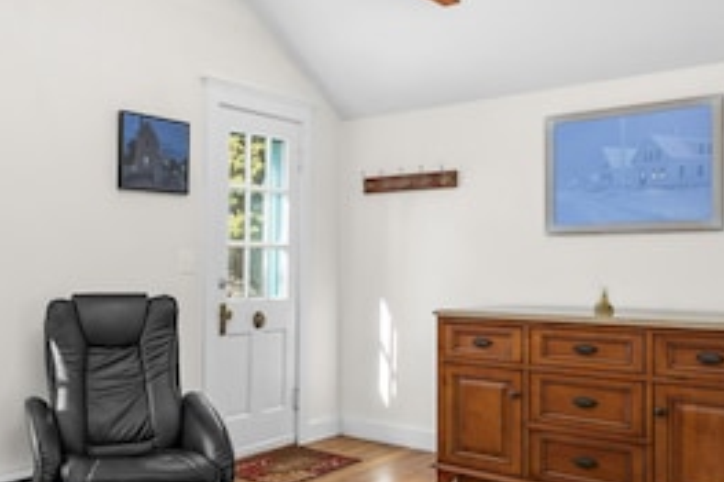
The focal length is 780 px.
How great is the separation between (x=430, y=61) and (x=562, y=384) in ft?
6.29

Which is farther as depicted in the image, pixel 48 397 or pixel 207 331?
pixel 207 331

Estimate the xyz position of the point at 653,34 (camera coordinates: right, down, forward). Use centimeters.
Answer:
(132, -98, 425)

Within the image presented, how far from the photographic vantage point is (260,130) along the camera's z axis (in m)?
4.75

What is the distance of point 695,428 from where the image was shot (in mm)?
3751

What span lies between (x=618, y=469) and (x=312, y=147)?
2.52 m

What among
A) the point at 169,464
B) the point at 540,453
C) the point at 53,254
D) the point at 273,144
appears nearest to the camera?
the point at 169,464

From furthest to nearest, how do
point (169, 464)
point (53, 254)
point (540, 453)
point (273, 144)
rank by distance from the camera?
1. point (273, 144)
2. point (540, 453)
3. point (53, 254)
4. point (169, 464)

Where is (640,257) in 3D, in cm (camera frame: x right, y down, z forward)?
(135, 9, 449)

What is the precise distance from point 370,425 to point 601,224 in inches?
73.1

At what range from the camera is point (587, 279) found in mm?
4621

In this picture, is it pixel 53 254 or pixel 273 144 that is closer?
pixel 53 254

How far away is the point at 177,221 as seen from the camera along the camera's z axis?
4129 millimetres

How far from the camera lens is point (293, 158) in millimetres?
5020

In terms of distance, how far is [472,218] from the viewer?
4945mm

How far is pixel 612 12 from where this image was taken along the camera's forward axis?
417 centimetres

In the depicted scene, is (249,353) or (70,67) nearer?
(70,67)

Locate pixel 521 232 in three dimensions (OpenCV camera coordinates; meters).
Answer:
(0.84, -0.04, 4.79)

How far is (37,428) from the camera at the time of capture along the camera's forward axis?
2788 millimetres

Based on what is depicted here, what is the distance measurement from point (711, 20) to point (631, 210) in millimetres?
950

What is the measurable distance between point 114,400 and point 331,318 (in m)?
2.28

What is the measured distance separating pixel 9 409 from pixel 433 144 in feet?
9.87

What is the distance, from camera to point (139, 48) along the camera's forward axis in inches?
154
